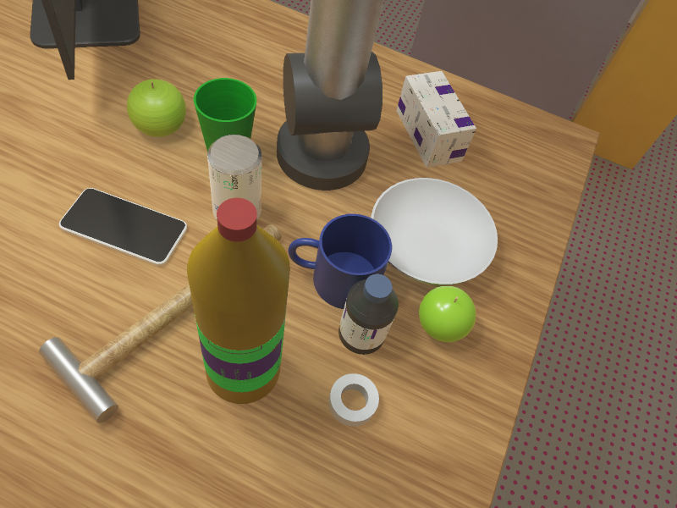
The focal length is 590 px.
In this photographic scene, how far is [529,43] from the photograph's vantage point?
6.405 feet

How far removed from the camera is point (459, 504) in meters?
0.650

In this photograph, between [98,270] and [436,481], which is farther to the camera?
[98,270]

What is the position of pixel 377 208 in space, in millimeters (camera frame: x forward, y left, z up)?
(809, -53, 62)

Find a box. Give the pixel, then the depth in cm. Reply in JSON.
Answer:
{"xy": [435, 118], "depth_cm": 86.7}

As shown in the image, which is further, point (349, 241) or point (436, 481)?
point (349, 241)

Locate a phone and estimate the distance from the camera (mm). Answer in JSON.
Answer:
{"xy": [123, 226], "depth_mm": 780}

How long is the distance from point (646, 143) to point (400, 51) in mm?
1007

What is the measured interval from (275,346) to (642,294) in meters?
1.700

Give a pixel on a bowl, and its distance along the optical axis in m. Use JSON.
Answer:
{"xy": [436, 231], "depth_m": 0.843}

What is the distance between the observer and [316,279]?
29.89 inches

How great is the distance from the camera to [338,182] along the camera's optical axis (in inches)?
33.47

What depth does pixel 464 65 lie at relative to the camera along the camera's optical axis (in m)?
2.120

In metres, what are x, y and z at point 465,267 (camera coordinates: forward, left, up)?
(0.805, -0.173, -0.018)

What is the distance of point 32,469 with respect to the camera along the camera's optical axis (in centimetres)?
61.8

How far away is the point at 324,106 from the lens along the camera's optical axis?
0.746 metres

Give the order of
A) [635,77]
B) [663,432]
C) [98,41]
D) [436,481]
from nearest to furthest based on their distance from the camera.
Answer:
[436,481] < [98,41] < [663,432] < [635,77]

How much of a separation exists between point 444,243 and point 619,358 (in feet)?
4.016

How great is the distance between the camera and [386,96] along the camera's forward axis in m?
0.987

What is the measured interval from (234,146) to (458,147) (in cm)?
35.2
